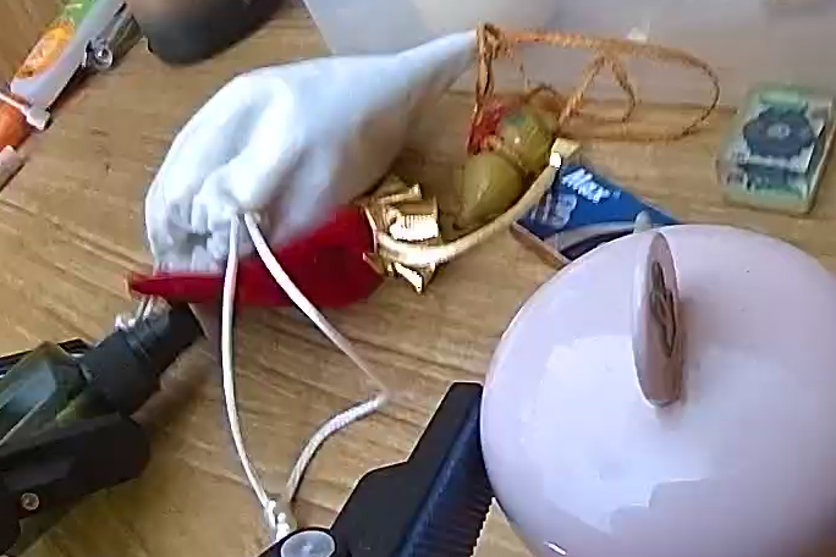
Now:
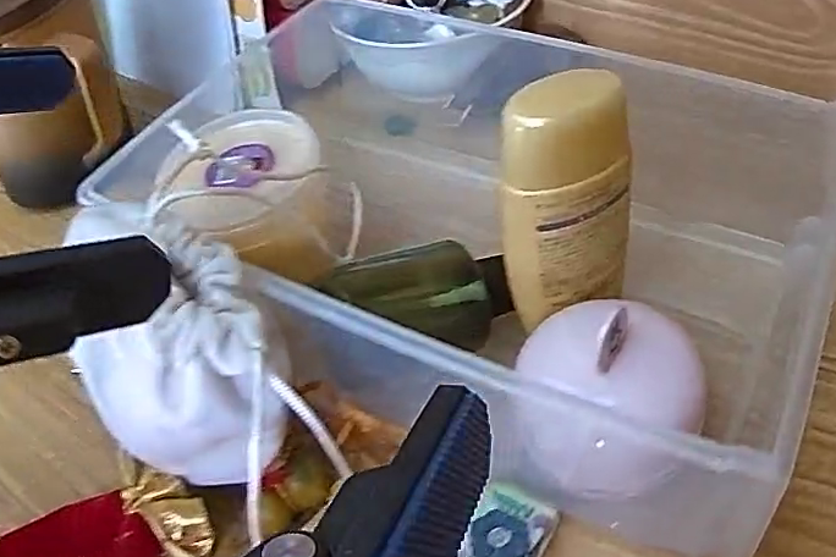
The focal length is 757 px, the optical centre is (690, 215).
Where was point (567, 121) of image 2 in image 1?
out of view
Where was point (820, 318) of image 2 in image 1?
out of view
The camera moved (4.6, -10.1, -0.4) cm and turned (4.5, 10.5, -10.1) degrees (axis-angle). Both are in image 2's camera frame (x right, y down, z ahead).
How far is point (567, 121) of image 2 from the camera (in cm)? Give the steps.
Match in image 1: out of view, so can't triangulate
Depth ≈ 20.7 cm
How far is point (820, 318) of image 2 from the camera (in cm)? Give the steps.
Match in image 1: out of view, so can't triangulate
Depth ≈ 19.9 cm
